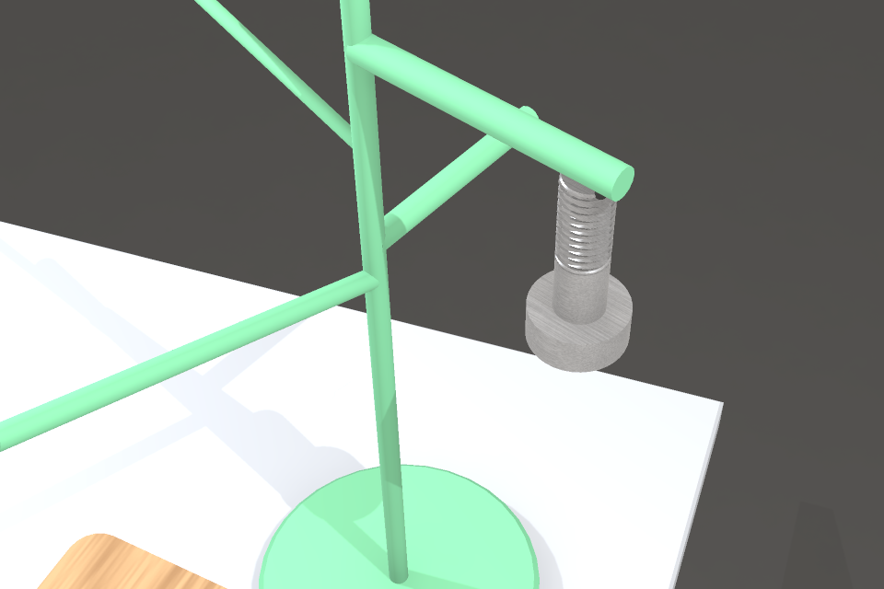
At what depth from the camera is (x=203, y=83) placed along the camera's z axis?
2.234m

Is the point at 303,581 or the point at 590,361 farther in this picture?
the point at 303,581

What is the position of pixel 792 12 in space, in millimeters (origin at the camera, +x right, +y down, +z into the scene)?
(574, -462, 2330)

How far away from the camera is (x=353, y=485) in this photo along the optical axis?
796mm

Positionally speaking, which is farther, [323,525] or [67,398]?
[323,525]

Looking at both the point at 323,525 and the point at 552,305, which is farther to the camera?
the point at 323,525

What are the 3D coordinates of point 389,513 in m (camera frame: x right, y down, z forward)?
(-0.026, 0.109, 0.705)

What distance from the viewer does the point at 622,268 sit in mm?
1943

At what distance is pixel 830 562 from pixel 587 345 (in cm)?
122.5

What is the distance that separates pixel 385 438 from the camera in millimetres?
659

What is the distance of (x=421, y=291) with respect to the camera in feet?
6.302

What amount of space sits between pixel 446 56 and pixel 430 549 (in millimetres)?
1588

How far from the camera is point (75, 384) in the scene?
87.1cm

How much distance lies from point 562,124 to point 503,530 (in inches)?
56.55

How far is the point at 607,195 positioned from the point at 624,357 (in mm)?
1405

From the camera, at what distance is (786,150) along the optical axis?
210.0 cm

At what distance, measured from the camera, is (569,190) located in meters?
0.459
